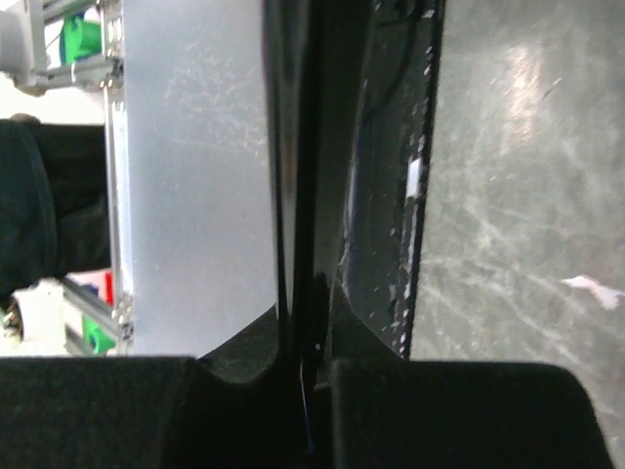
In terms of distance to the camera, between the spot at pixel x=378, y=249 and the spot at pixel x=18, y=81 the larger belongs to the spot at pixel x=18, y=81.
The spot at pixel x=451, y=97 sits 30 centimeters from the camera.
Looking through the camera, the spot at pixel x=177, y=21 is about 53 centimeters away.
Measured from the camera, the spot at pixel x=86, y=319 is 81 centimeters away.
The distance of the spot at pixel x=378, y=249 from the spot at pixel x=476, y=326 is about 10 centimeters.
Relative to the camera, the spot at pixel x=476, y=326 sits at a depth of 31 centimeters.
The spot at pixel x=562, y=231 has a depth from the camera of 26 centimeters.
